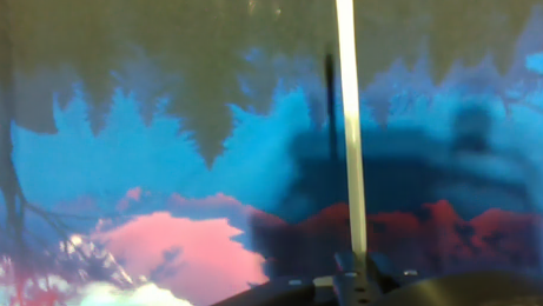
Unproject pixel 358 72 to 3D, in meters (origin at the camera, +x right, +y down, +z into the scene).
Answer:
(0.064, -0.060, 0.391)

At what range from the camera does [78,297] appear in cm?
42.5

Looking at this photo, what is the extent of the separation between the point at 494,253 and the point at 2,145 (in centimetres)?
38.5

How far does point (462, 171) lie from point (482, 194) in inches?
0.96

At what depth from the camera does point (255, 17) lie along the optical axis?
386 mm

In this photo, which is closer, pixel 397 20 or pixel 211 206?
pixel 397 20

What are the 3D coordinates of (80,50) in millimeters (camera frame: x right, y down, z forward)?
(-141, -76, 393)

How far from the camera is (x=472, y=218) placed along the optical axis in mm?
409

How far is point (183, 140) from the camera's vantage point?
403 mm

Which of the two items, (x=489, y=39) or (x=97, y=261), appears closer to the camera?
(x=489, y=39)

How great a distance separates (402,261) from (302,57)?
176 mm

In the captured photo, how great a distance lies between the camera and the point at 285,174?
406 mm

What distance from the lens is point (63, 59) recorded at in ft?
1.296

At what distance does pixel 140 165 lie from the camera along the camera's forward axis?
407mm

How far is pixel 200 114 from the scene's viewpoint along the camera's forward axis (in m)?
0.399

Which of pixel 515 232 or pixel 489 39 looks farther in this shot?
pixel 515 232

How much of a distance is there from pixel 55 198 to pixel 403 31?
291mm

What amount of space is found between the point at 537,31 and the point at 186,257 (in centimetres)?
31.1

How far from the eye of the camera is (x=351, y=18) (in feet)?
1.239

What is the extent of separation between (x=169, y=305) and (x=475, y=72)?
0.294 meters

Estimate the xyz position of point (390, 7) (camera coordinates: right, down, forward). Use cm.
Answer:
(8.6, -10.5, 38.3)
